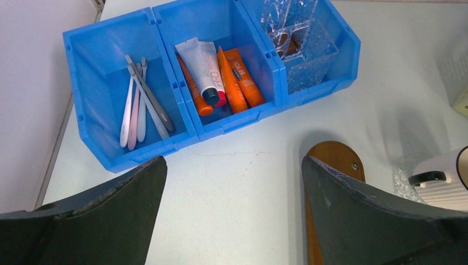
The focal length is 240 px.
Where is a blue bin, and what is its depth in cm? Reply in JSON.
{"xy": [100, 43], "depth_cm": 42.9}
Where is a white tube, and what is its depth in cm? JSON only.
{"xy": [189, 49], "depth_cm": 47.4}
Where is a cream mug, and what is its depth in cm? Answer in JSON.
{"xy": [437, 179], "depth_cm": 33.0}
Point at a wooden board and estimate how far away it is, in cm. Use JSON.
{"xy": [335, 154], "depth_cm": 40.9}
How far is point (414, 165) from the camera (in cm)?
42.8
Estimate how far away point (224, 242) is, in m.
0.381
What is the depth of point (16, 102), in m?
0.400
